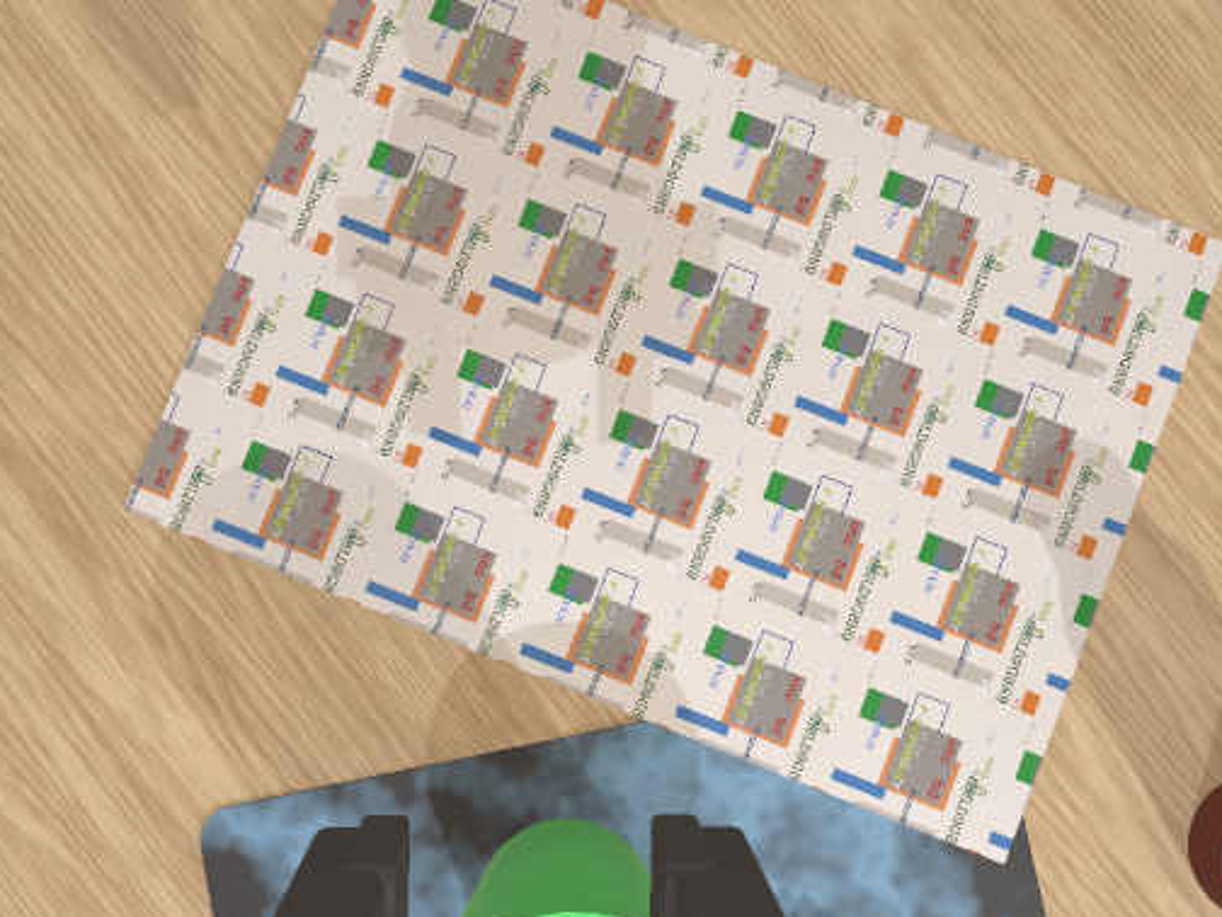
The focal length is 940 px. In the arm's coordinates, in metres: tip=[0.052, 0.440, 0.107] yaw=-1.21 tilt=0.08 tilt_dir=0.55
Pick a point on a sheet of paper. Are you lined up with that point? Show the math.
Sheet of paper: pixel (682, 384)
Where the gripper would land: (538, 680)
Error right in the picture ≈ 0.046 m
Error up in the picture ≈ 0.093 m
Picture right, in the arm's axes = (cos(yaw), sin(yaw)) = (cos(-1.21), sin(-1.21)) = (0.353, -0.936)
Picture up, in the arm's axes = (-sin(yaw), cos(yaw)) = (0.936, 0.353)
Move = error right * picture right + error up * picture up = 0.046 * (0.353, -0.936) + 0.093 * (0.936, 0.353) = (0.103, -0.010) m
New position = tip + move = (0.052, 0.440) + (0.103, -0.010) = (0.155, 0.430) m
Length of the move = sqrt(0.103^2 + (-0.010)^2) = 0.103 m
Lined up (within 0.02 m)? 0.103 >= 0.02, so no
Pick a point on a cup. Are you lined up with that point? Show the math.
Cup: pixel (551, 893)
Where the gripper would land: (538, 680)
Error right in the picture ≈ 0.004 m
Error up in the picture ≈ -0.032 m
Picture right, in the arm's axes = (cos(yaw), sin(yaw)) = (cos(-1.21), sin(-1.21)) = (0.353, -0.936)
Picture up, in the arm's axes = (-sin(yaw), cos(yaw)) = (0.936, 0.353)
Move = error right * picture right + error up * picture up = 0.004 * (0.353, -0.936) + (-0.032) * (0.936, 0.353) = (-0.029, -0.015) m
New position = tip + move = (0.052, 0.440) + (-0.029, -0.015) = (0.023, 0.425) m
Length of the move = sqrt((-0.029)^2 + (-0.015)^2) = 0.033 m
Lined up (within 0.02 m)? 0.033 >= 0.02, so no
